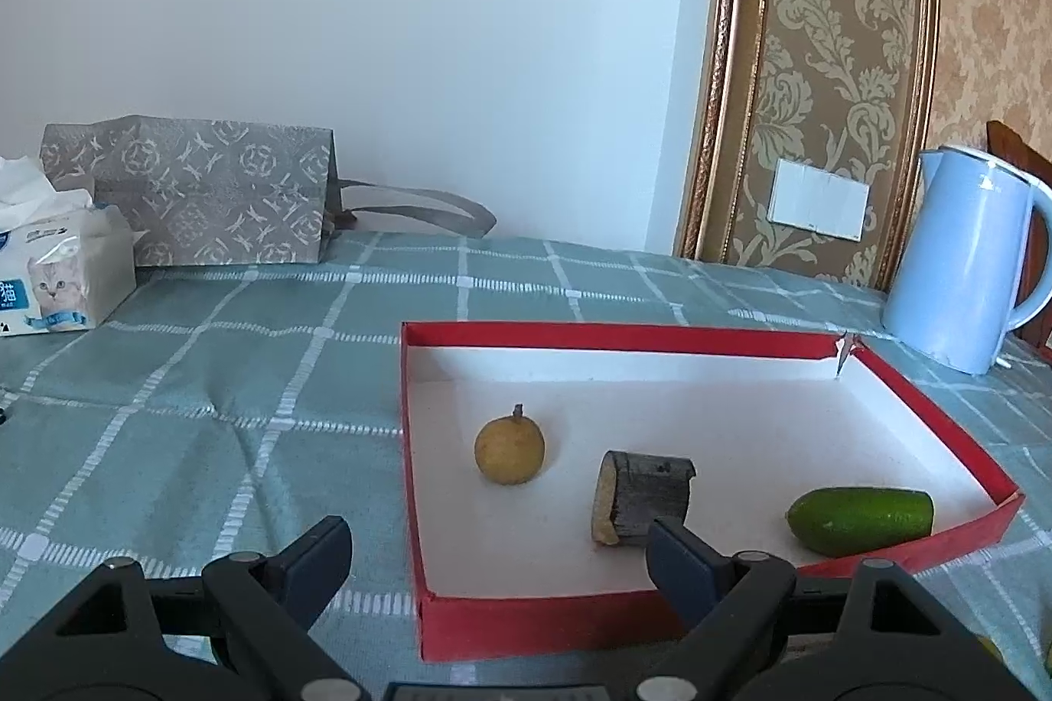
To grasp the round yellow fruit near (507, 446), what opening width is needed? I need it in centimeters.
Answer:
3.0cm, roughly.
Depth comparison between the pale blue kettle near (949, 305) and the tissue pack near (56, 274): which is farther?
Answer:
The pale blue kettle is further away.
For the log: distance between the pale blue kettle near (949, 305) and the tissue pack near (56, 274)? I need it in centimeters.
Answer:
They're about 79.3cm apart.
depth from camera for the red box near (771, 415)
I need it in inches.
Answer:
Roughly 12.6in from the viewpoint.
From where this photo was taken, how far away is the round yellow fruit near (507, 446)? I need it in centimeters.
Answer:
It's 23.5cm away.
